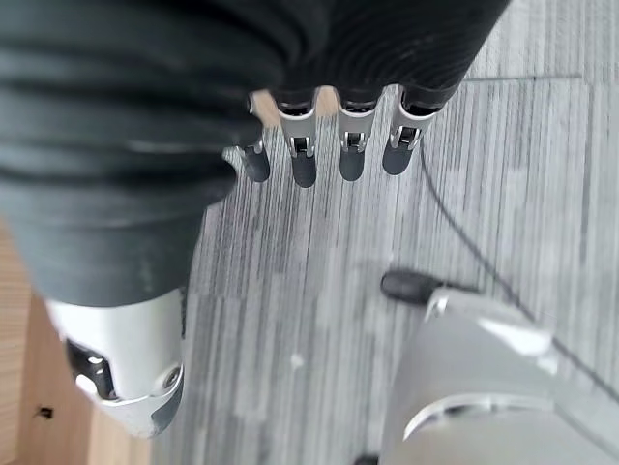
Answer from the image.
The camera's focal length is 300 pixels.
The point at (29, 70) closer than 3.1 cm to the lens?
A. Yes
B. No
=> B
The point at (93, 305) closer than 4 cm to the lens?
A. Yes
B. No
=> B
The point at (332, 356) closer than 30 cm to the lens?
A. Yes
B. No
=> B
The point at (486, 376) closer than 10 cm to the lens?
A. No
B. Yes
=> A
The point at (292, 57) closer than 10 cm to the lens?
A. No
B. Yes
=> B
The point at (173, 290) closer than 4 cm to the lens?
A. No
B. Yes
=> A
